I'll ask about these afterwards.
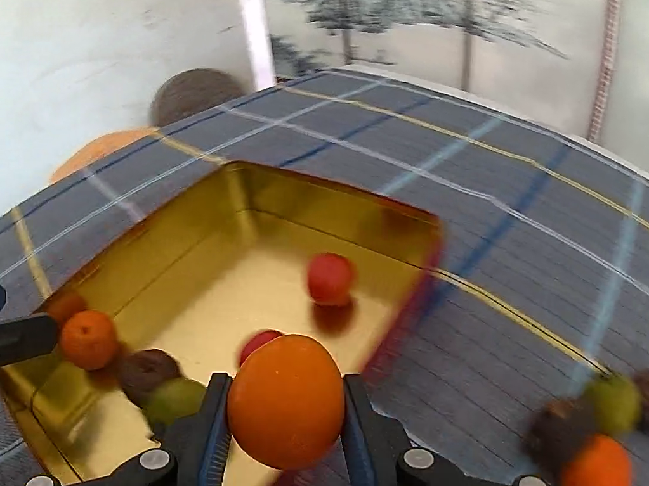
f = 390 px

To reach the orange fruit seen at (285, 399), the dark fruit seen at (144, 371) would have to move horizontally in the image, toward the right.
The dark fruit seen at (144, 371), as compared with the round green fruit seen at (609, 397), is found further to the left in the image.
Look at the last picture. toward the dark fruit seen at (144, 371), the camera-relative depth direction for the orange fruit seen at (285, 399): farther
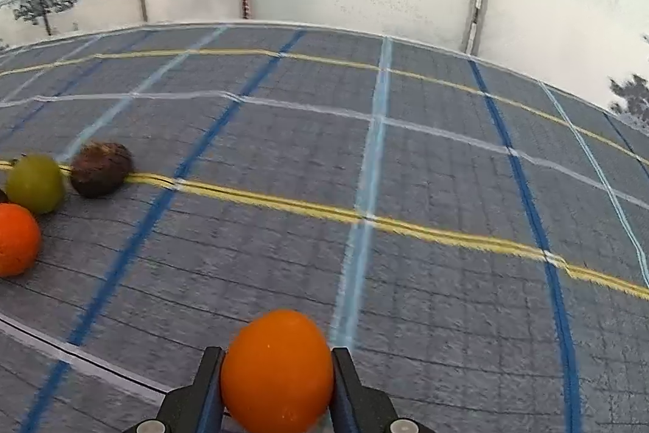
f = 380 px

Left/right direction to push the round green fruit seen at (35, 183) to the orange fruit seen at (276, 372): right.
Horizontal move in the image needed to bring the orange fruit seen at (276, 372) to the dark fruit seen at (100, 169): left.
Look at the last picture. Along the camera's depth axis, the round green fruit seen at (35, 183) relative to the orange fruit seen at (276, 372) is farther.
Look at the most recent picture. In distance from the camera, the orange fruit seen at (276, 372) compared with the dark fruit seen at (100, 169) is closer.
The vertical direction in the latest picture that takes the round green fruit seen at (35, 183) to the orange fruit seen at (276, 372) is down.
